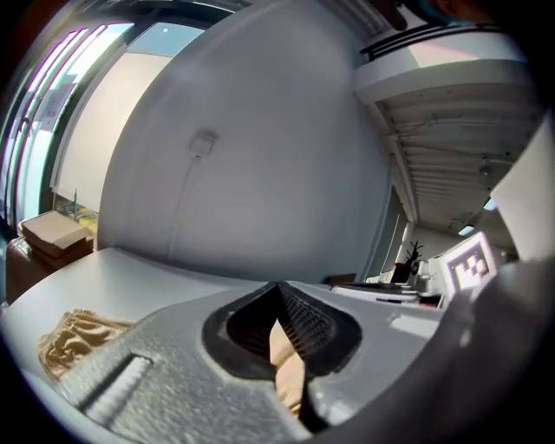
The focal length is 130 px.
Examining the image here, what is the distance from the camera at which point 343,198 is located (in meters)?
0.926

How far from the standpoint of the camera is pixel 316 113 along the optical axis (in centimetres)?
67.4

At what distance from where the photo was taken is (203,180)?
1.616ft

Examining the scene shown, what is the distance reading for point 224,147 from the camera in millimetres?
504

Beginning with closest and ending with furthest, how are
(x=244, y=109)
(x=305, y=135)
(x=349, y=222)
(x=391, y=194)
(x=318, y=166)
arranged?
(x=244, y=109), (x=305, y=135), (x=318, y=166), (x=349, y=222), (x=391, y=194)

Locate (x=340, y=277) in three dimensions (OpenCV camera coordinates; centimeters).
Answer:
(59.7, 54.6, 109.6)

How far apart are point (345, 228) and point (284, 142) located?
31.86 inches

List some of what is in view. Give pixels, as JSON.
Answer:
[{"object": "waistband", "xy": [75, 339]}]

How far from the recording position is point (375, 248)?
4.663ft

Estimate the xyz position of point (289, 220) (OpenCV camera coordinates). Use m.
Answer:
(0.070, 0.010, 0.718)

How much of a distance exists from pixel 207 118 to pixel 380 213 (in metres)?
1.893

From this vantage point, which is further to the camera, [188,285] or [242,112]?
[242,112]

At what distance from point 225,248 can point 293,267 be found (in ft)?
1.450

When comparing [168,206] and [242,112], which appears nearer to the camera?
[168,206]

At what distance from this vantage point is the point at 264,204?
2.094ft

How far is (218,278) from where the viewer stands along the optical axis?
0.494m

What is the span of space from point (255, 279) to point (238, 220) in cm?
33.7

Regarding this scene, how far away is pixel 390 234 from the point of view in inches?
91.00
